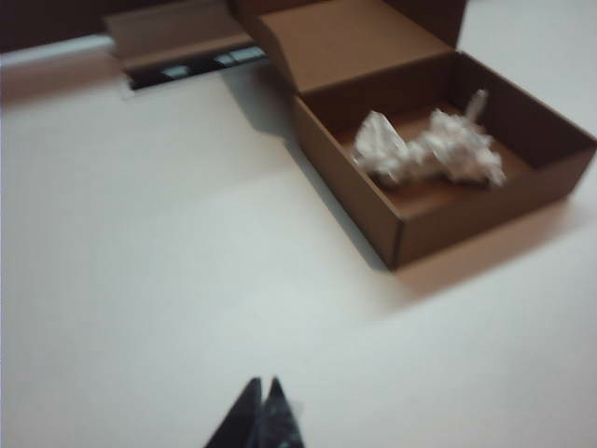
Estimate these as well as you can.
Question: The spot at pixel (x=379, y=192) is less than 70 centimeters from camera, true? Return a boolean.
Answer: true

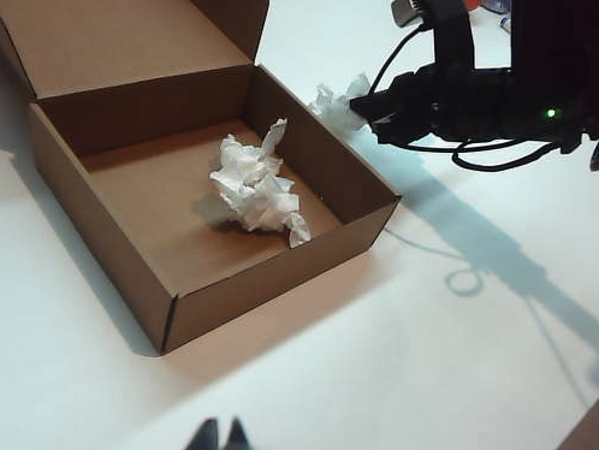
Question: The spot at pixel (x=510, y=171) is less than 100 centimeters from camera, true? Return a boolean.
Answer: true

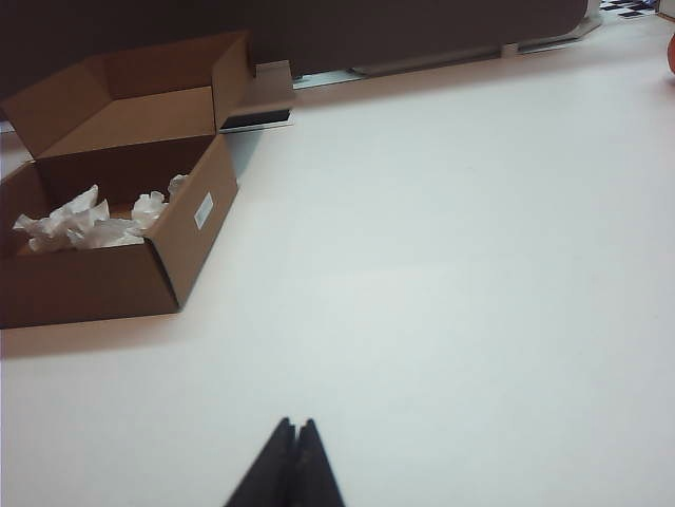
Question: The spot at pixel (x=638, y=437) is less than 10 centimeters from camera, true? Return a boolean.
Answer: false

